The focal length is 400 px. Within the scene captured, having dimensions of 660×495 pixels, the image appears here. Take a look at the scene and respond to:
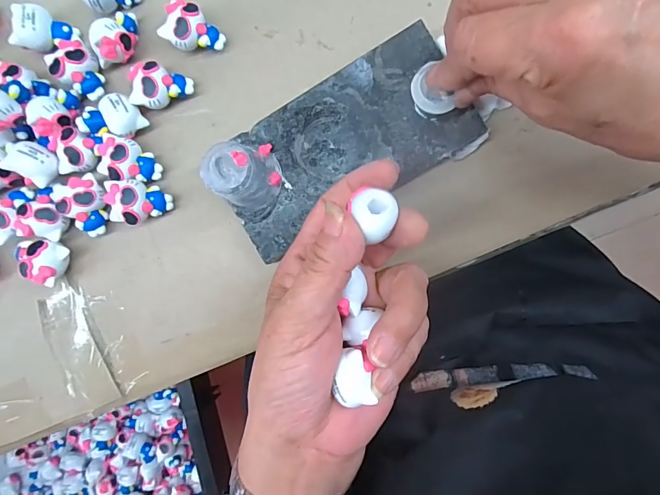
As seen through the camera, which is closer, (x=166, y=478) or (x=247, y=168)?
(x=247, y=168)

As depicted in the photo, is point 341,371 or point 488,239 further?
point 488,239

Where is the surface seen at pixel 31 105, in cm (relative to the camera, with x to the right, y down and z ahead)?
(-17.2, -8.2, 23.7)

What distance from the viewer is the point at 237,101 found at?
0.828 ft

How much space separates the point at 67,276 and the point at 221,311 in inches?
3.90

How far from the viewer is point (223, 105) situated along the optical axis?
0.25 metres

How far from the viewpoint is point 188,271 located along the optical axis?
0.25 meters

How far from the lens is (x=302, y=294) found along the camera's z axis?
17.0 cm

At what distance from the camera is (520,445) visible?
17.8cm

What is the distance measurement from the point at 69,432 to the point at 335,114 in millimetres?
492

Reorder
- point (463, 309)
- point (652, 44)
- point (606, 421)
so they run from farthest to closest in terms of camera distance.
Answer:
1. point (463, 309)
2. point (606, 421)
3. point (652, 44)

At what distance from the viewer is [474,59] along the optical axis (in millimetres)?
157

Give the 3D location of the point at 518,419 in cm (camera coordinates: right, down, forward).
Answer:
(8.8, 8.0, 18.6)

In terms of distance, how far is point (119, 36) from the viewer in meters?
0.24

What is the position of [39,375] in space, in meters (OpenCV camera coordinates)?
(-0.184, 0.081, 0.264)

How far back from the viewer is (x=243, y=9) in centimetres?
25.4

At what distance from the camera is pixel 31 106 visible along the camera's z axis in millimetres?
237

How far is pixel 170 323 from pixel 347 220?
15.4 centimetres

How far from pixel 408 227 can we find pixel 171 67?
0.18m

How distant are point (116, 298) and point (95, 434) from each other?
0.31m

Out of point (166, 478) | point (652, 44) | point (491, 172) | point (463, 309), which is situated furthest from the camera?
point (166, 478)

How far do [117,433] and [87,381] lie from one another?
0.26 meters
